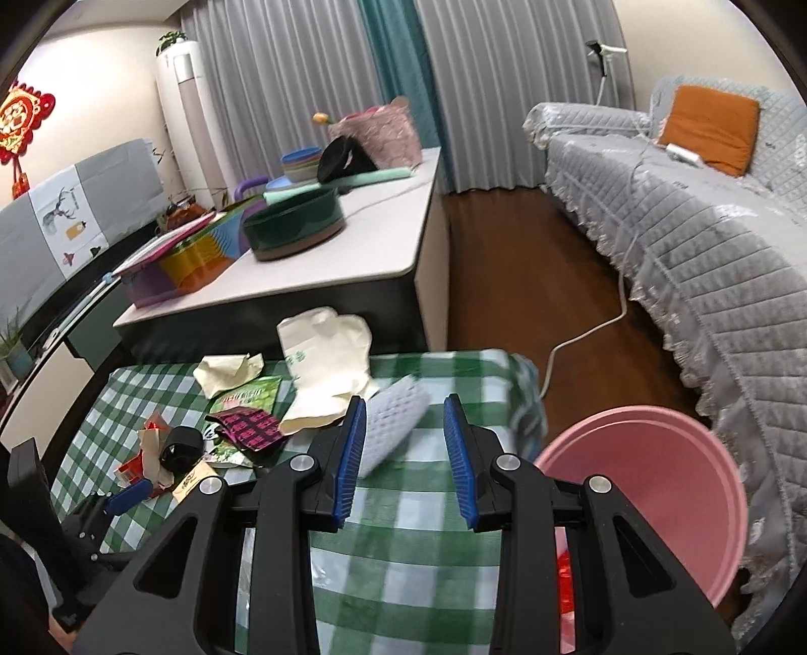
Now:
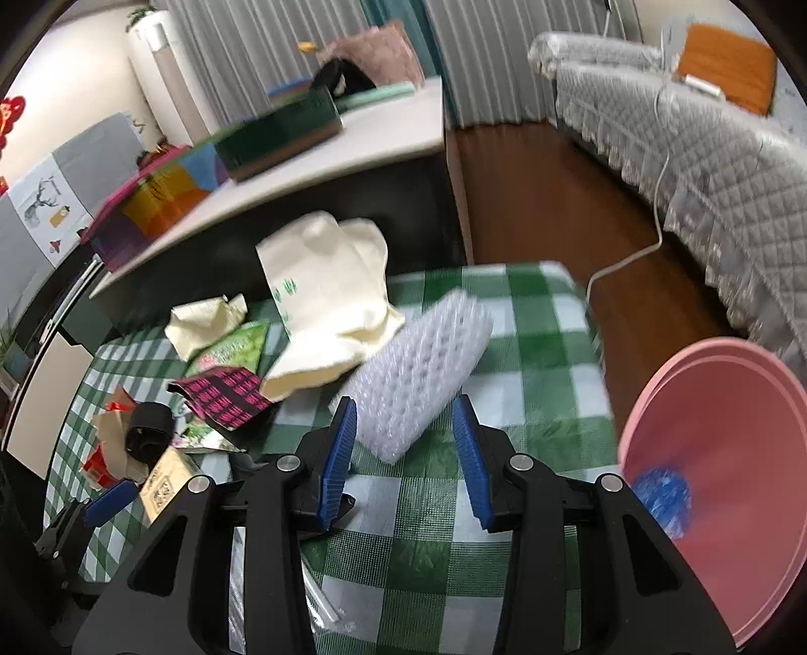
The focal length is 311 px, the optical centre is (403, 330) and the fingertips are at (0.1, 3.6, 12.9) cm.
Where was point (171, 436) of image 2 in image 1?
[202, 453]
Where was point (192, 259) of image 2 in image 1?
[214, 316]
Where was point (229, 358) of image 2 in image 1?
[249, 401]
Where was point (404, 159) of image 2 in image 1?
[385, 278]
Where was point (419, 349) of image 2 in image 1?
[382, 409]
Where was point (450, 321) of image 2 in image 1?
[402, 394]
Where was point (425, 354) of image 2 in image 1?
[385, 413]
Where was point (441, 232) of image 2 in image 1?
[411, 325]
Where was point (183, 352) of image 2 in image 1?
[208, 391]
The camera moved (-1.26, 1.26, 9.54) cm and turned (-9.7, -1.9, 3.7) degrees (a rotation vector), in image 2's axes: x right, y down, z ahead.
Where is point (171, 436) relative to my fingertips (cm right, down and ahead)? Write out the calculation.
Match in image 1: (202, 453)
Lens distortion: too large to triangulate
Depth ≈ 17.6 cm
Right of the camera ≈ -17.5 cm
Down from the camera ≈ 8.0 cm
Offset = (right, down, depth) - fingertips = (-17.5, 8.0, 17.6) - (0.1, 3.6, 12.9) = (-17.6, 4.4, 4.7) cm
Between the fingers? no
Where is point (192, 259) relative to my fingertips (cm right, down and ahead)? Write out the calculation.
Match in image 1: (214, 316)
Lens distortion: too large to triangulate
Depth ≈ 24.3 cm
Right of the camera ≈ -20.3 cm
Down from the camera ≈ -6.8 cm
Offset = (right, down, depth) - fingertips = (-20.3, -6.8, 24.3) - (0.1, 3.6, 12.9) = (-20.4, -10.4, 11.4) cm
Between the fingers? no
